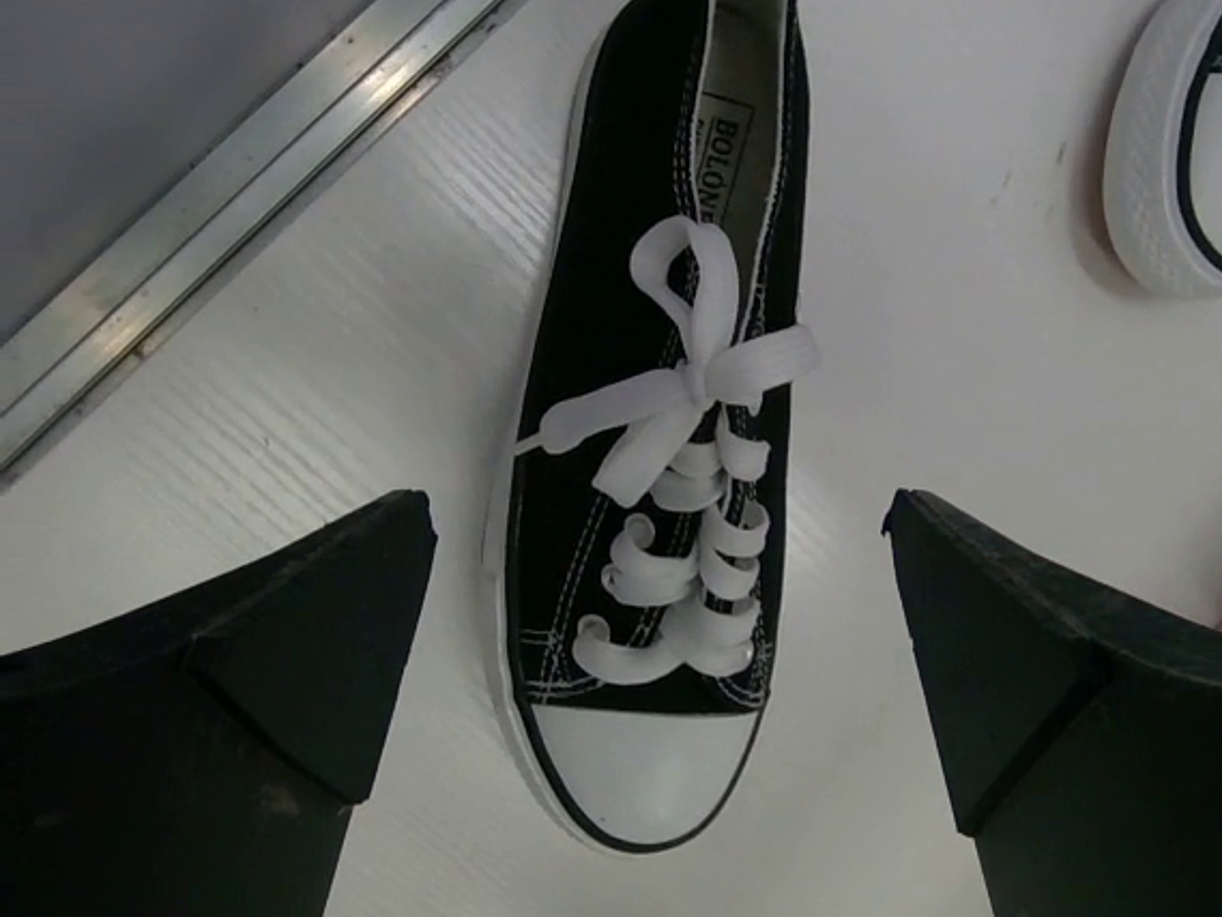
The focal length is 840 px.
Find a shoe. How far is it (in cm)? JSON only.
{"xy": [636, 529], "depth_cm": 21.9}
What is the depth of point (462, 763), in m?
0.269
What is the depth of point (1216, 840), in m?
0.061
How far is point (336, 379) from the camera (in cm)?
23.9
